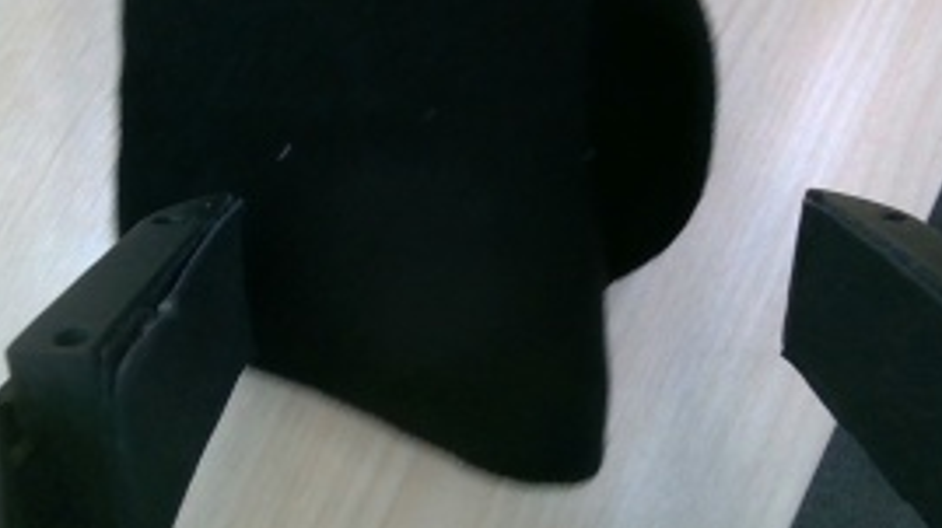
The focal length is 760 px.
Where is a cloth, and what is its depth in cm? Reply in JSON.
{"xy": [404, 82], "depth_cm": 13.4}
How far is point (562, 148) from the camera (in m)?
0.14
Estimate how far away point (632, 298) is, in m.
0.16
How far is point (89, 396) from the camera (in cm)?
6.4
